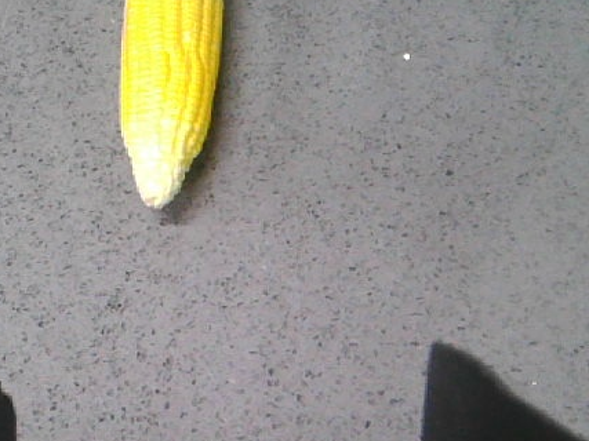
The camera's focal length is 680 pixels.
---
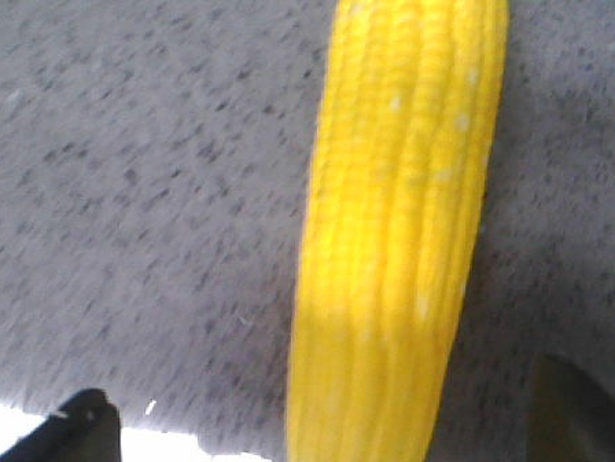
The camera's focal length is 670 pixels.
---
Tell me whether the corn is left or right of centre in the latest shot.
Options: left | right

right

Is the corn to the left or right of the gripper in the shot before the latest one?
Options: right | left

left

